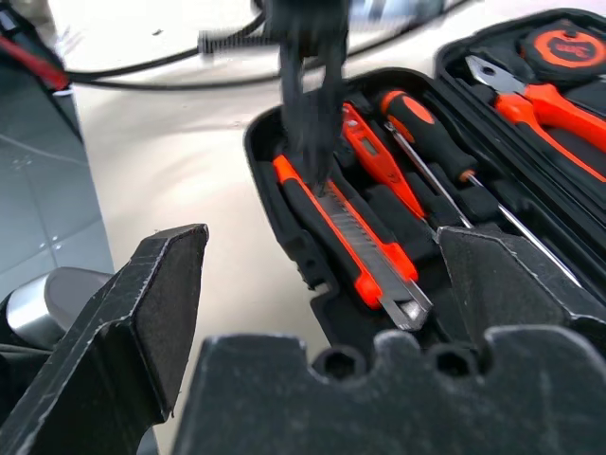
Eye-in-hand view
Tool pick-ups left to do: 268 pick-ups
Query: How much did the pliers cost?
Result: I can't tell the price of the pliers from a photo.
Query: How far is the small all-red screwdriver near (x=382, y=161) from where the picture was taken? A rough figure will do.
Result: roughly 9 inches
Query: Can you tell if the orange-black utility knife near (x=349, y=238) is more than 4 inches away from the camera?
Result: yes
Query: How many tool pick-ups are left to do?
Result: There are 268 pick-ups left to do.
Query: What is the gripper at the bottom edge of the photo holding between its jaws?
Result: Nothing, it's empty
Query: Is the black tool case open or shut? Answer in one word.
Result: Open
